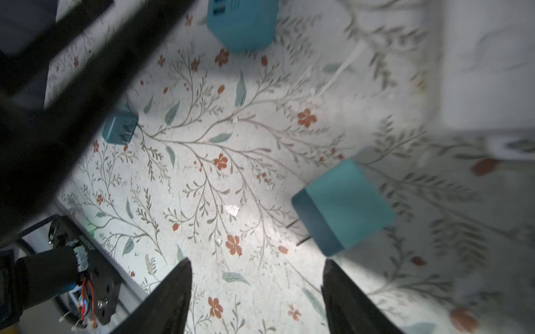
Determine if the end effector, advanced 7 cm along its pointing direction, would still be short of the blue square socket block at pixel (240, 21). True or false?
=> True.
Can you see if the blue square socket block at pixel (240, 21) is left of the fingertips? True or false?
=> True.
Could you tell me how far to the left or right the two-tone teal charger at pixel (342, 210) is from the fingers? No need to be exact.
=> 5 cm right.
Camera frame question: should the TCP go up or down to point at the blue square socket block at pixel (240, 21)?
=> Up.
